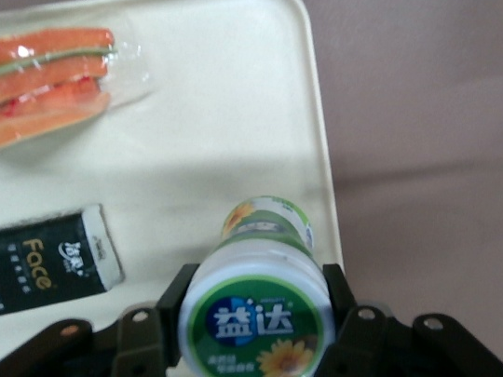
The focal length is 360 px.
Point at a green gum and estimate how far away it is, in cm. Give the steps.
Location: (265, 298)
Opposite edges: (189, 286), (327, 286)
Size in pixels = 327 - 189 = 138 px
True size ≈ 4.5 cm
Depth = focal length * true size / size in pixels = 360 * 4.5 / 138 = 11.7 cm
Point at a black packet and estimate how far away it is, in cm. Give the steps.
Location: (46, 258)
Opposite edges: (38, 221), (59, 303)
Size in pixels = sqrt((59 - 38)^2 + (303 - 221)^2) = 85 px
True size ≈ 5.2 cm
Depth = focal length * true size / size in pixels = 360 * 5.2 / 85 = 22.0 cm
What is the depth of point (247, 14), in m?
0.222
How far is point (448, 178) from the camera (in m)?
0.245
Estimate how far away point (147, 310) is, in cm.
10.8
